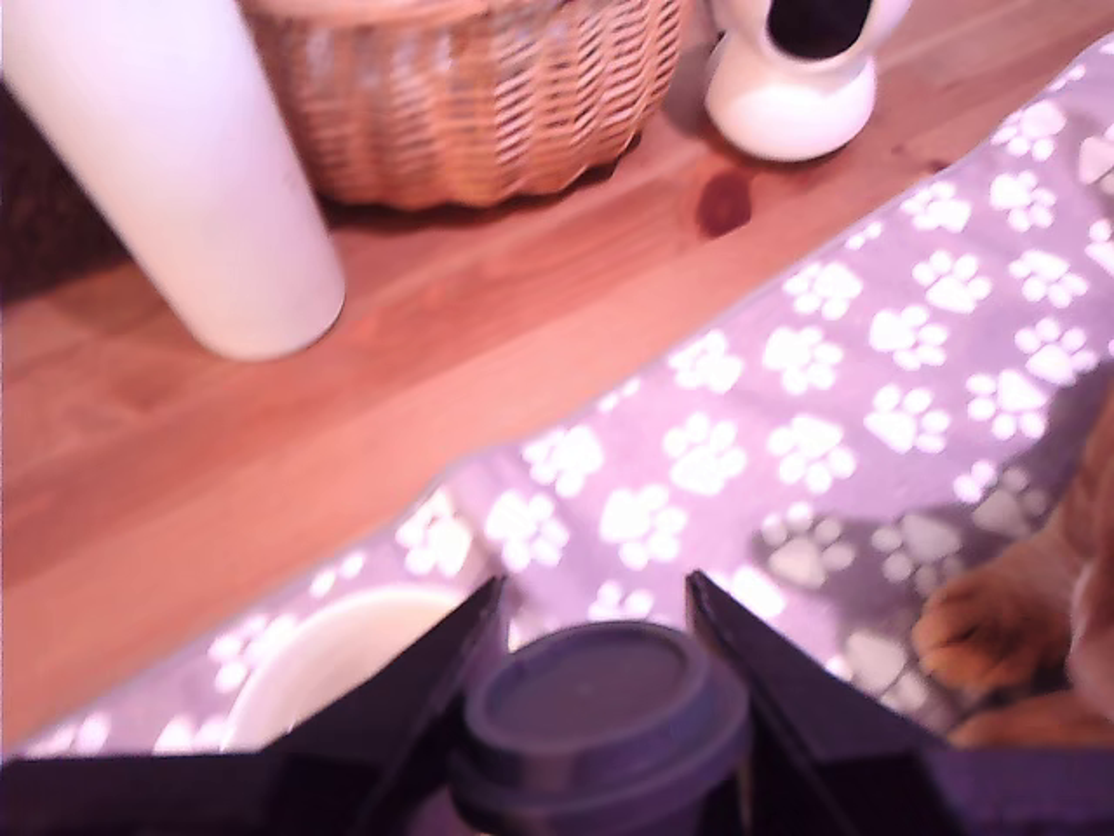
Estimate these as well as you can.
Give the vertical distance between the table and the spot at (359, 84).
Approx. 9.2cm
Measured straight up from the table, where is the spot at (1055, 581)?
Approx. 2.7cm
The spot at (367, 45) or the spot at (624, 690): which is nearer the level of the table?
The spot at (367, 45)
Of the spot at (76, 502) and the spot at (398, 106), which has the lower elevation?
The spot at (76, 502)
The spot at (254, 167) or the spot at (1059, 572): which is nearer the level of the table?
The spot at (1059, 572)
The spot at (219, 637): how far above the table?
Approx. 0.0cm
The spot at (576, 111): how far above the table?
Approx. 6.2cm
